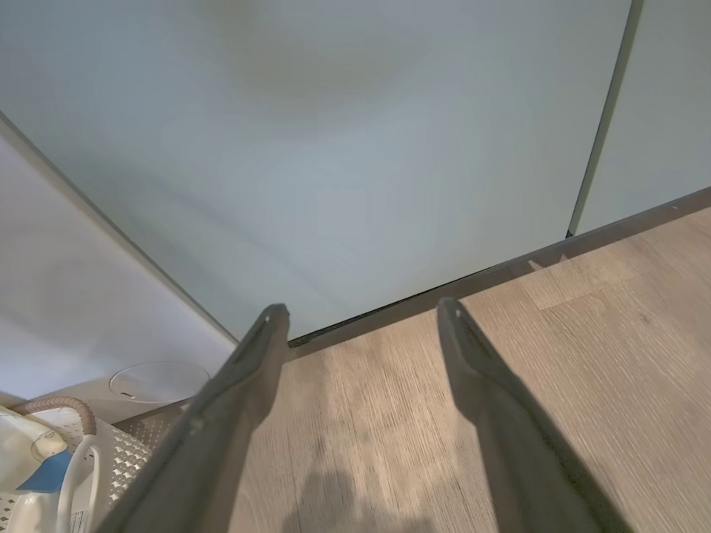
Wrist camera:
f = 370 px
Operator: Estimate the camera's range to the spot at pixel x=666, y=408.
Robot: 381 mm
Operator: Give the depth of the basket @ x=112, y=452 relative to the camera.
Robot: 384 mm
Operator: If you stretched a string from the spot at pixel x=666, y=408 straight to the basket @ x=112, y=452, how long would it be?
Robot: 611 mm
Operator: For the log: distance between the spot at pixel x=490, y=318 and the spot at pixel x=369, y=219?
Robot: 269 mm
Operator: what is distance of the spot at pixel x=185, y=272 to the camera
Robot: 322 mm
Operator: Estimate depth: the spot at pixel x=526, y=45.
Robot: 247 mm
